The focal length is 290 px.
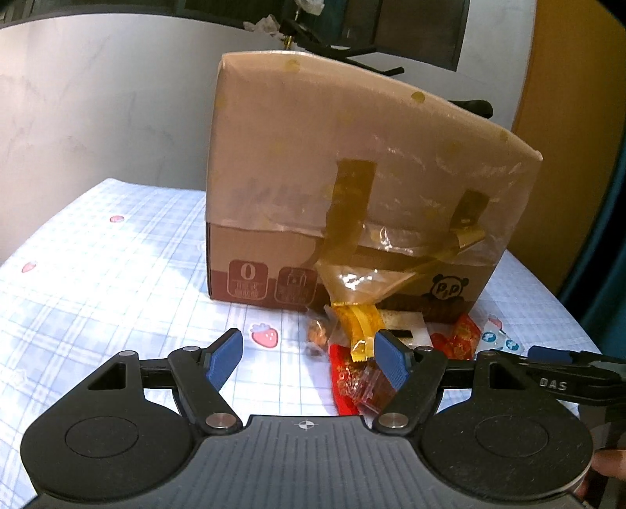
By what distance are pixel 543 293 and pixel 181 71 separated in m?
1.345

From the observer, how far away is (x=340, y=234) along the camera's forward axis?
0.234 m

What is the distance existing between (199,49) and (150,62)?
9.51 inches

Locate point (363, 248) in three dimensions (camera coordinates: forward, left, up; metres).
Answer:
(0.237, -0.043, 0.012)

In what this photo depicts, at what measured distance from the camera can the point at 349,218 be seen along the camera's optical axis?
227mm

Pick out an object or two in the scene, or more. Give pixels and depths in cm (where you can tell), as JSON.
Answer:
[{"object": "small clear-wrapped sweets", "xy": [319, 333]}, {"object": "red packet", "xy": [344, 386], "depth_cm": 20.9}]

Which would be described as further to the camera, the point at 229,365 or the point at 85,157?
the point at 85,157

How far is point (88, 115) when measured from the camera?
2.196 feet

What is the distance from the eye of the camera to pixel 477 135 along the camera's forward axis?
0.599ft

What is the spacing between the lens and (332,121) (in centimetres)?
17.7

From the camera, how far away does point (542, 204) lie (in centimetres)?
54.6

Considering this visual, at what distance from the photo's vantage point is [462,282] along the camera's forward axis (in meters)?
0.275

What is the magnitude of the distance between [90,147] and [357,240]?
103.8 cm

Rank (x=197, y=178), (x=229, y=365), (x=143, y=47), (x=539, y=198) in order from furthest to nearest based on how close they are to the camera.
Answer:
(x=197, y=178)
(x=143, y=47)
(x=539, y=198)
(x=229, y=365)

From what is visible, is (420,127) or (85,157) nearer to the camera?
(420,127)

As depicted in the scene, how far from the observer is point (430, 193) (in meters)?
0.217

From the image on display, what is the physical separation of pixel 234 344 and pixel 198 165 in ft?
4.228

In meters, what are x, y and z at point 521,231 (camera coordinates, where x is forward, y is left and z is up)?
(0.609, -0.549, 0.081)
